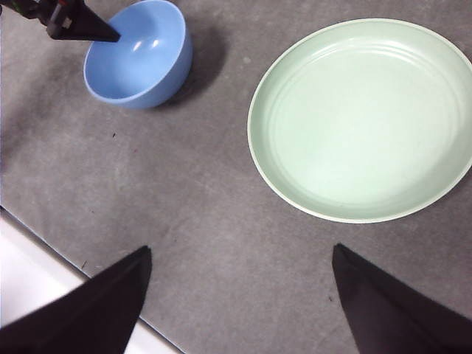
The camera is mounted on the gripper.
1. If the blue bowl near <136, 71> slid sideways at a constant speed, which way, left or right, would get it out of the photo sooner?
Left.
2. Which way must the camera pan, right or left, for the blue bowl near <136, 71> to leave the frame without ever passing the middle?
Right.
